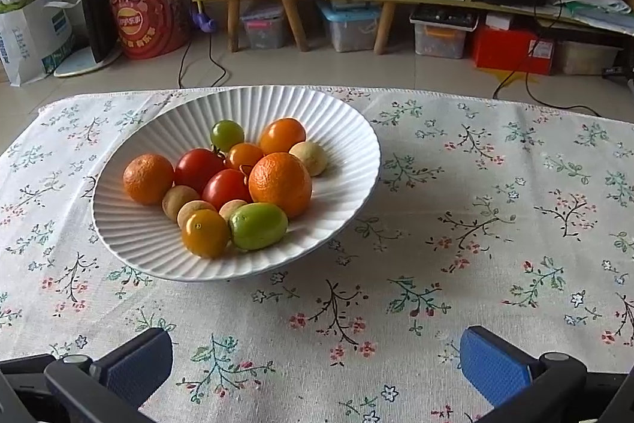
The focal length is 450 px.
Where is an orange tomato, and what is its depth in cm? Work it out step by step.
Position in the image: (206, 232)
Edges: (186, 222), (227, 245)
Size in pixels = √((227 − 186)² + (245 − 222)²) = 47 px
Actual size ≈ 2.7 cm
Distance from the camera = focal length × actual size / size in pixels = 450 × 2.7 / 47 = 25.9 cm
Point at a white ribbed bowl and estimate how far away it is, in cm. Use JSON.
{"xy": [128, 234], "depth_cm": 27.6}
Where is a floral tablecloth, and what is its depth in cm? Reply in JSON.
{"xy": [530, 240], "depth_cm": 29.3}
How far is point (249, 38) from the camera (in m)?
1.253
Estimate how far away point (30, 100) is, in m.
1.264
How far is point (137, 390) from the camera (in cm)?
10.1
